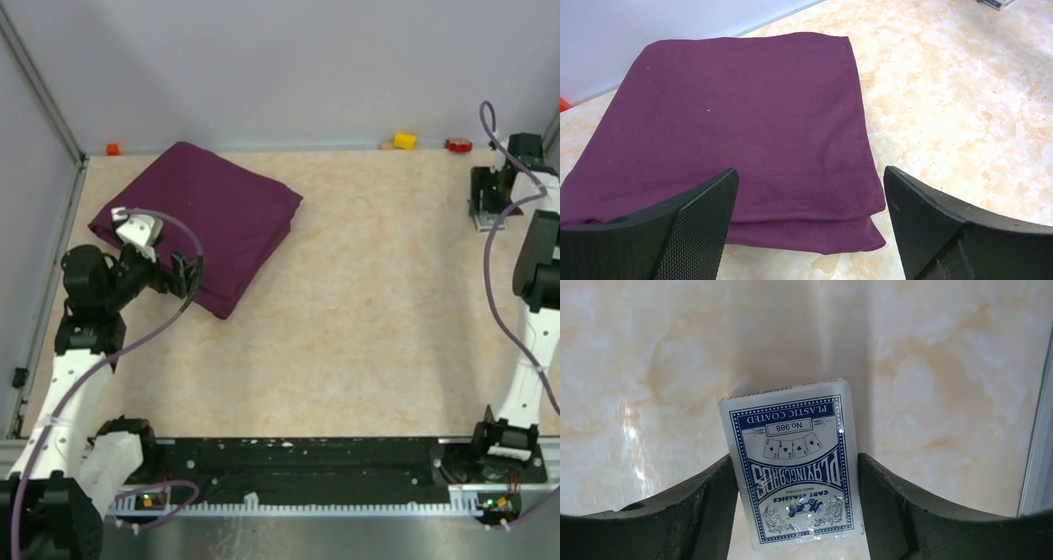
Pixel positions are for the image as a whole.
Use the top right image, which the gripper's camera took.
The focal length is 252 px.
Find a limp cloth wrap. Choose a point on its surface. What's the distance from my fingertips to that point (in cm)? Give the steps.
Where the fingertips would meet: at (810, 173), depth ≈ 14.9 cm
Limp cloth wrap: at (735, 112), depth ≈ 36.3 cm
Ahead = object depth - fingertip depth = 36.3 - 14.9 = 21.4 cm
Right of the fingertips ≈ -10.9 cm
Down from the fingertips ≈ -6.0 cm
Distance = √(ahead² + right² + down²) = √(21.4² + (-10.9)² + (-6.0)²) = 24.8 cm
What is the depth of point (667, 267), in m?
0.076
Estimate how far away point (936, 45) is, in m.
0.502
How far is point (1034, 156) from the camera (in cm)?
37.5
